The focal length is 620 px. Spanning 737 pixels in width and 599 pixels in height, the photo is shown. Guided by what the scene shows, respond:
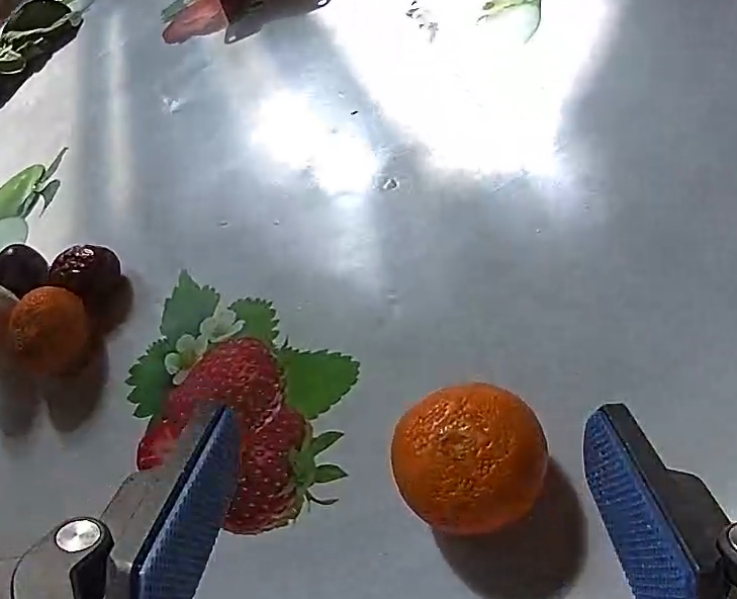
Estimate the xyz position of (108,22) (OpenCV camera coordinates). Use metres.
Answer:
(-0.181, -0.184, 0.368)

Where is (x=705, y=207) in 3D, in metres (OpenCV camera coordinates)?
(0.085, -0.022, 0.139)

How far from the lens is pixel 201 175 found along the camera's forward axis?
237mm

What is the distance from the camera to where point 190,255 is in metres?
0.21

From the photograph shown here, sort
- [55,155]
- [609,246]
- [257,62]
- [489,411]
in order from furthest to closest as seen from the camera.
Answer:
1. [55,155]
2. [257,62]
3. [609,246]
4. [489,411]

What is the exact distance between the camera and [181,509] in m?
0.09

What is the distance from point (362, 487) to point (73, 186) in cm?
20.9

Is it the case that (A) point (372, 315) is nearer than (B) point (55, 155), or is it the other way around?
(A) point (372, 315)

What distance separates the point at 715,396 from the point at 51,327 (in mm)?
196

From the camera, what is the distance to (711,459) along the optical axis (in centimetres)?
11.9

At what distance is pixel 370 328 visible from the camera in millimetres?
173

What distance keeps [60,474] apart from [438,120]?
6.96 inches

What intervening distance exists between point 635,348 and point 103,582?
123 mm

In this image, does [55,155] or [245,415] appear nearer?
[245,415]

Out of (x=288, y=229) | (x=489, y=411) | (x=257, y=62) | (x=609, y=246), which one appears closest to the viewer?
(x=489, y=411)

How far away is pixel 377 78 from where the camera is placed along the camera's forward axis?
0.23 meters

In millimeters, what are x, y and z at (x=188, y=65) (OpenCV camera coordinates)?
(-93, -117, 290)

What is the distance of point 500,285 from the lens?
16.5 centimetres

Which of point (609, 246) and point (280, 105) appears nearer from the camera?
point (609, 246)

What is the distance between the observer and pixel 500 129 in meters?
0.19

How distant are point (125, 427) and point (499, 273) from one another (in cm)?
12.5

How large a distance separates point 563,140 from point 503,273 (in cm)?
4.8

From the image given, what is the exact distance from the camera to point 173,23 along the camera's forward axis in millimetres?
326
